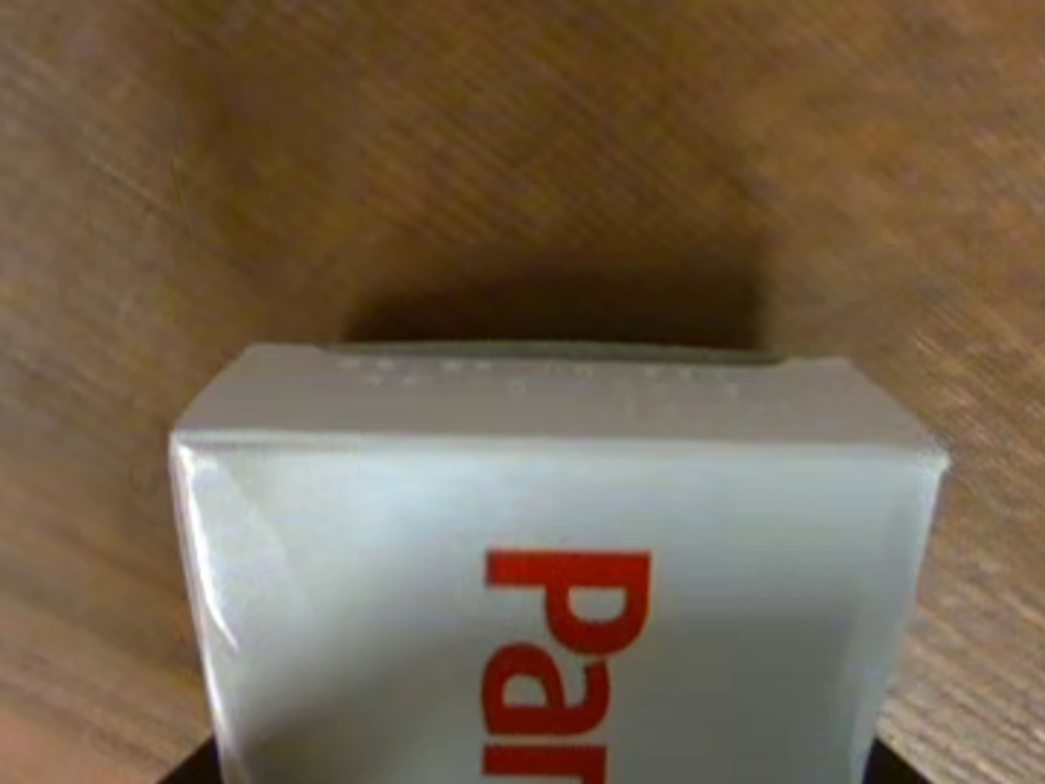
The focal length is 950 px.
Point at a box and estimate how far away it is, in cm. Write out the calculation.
Location: (555, 553)
Endpoints: (198, 631), (901, 631)
Apparent size = 901 - 198 = 703 px
Real size ≈ 4.9 cm
Depth = focal length × real size / apparent size = 950 × 4.9 / 703 = 6.6 cm
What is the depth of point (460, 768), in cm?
6.8
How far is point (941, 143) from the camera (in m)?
0.09
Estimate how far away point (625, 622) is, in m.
0.06
